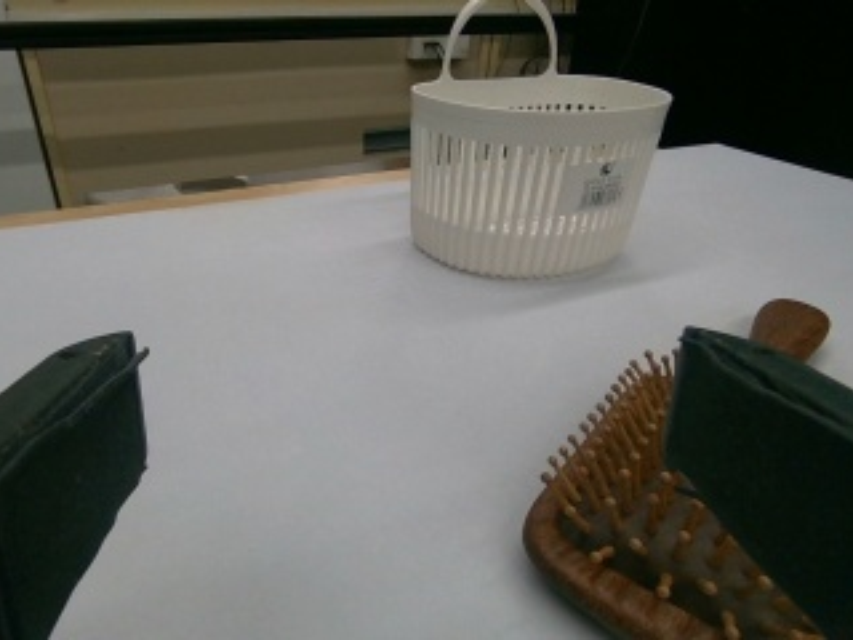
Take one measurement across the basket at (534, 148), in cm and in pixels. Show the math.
Actual span: about 14.7 cm
Edge pixels: (410, 106), (644, 181)
Span in the image = sqrt((644 - 410)^2 + (181 - 106)^2) = 246 px
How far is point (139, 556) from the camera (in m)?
0.185
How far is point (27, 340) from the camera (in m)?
0.296
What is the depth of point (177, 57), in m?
1.322
